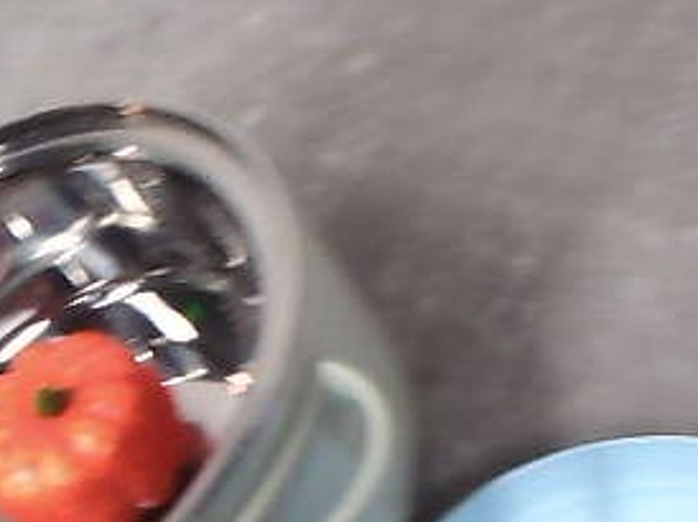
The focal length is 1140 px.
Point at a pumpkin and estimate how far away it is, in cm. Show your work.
Position in the image: (75, 439)
Edge pixels: (2, 519), (153, 368)
Size in the image = sqrt((153 - 2)**2 + (519 - 368)**2) = 214 px
Actual size ~ 7.6 cm
Depth = focal length * actual size / size in the image = 1140 * 7.6 / 214 = 40.5 cm
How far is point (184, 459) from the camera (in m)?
0.423
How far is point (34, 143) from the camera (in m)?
0.437
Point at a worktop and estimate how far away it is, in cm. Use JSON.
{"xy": [655, 105], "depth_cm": 50.5}
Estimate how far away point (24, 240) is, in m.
0.465
